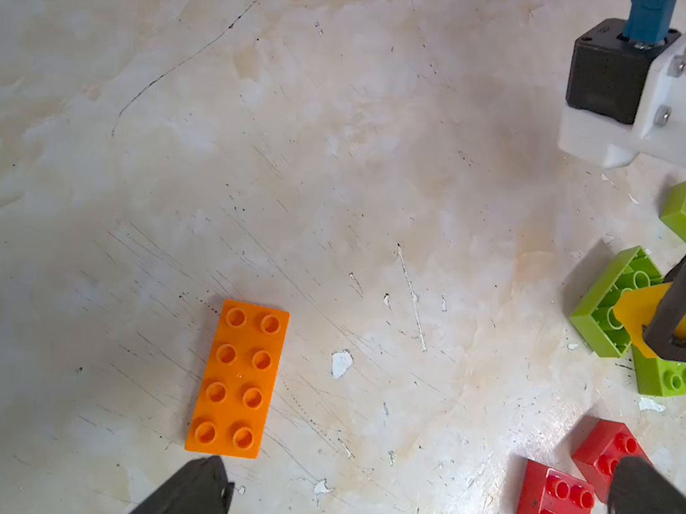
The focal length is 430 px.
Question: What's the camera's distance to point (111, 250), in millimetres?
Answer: 227 mm

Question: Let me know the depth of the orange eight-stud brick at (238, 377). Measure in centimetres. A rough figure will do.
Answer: 21 cm

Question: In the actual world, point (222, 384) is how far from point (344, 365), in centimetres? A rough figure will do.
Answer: 6 cm

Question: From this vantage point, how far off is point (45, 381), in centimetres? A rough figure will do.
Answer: 21 cm

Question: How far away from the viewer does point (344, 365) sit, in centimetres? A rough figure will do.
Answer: 23 cm

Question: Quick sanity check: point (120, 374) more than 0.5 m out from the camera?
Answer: nope

